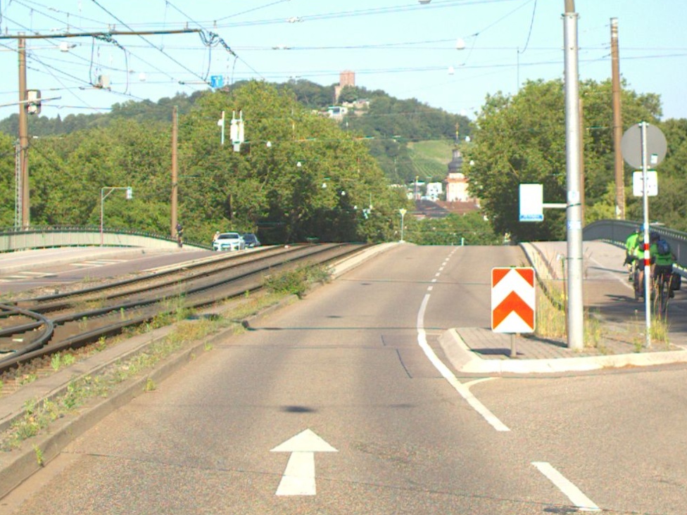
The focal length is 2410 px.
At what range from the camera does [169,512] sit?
13526 millimetres

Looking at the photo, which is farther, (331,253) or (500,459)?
(331,253)

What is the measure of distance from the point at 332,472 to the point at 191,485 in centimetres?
116

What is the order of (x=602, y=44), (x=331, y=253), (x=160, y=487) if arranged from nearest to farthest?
(x=160, y=487) < (x=602, y=44) < (x=331, y=253)

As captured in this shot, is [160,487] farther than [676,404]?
No

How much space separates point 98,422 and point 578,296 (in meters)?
16.8

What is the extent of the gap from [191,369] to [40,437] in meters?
11.0

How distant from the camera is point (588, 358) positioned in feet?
94.5

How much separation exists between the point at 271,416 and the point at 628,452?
4.20 m

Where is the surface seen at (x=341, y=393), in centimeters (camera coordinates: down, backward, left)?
(135, -2401, 3)

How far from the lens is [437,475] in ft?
51.2

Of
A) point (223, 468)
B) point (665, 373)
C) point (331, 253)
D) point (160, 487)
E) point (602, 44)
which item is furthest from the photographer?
point (331, 253)

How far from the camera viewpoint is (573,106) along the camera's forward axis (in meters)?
28.7

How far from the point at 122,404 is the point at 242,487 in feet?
18.1

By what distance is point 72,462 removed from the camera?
16.4 m

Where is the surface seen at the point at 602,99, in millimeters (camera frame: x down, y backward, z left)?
(-1990, -30649, -3286)

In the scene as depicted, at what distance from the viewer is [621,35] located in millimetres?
28341

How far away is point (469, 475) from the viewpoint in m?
15.6

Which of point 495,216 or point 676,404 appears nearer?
point 676,404

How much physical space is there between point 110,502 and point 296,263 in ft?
153

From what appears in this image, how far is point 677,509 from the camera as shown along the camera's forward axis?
1372 cm

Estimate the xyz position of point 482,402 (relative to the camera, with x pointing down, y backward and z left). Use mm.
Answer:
(1361, -22784, -1314)

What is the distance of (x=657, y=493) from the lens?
573 inches
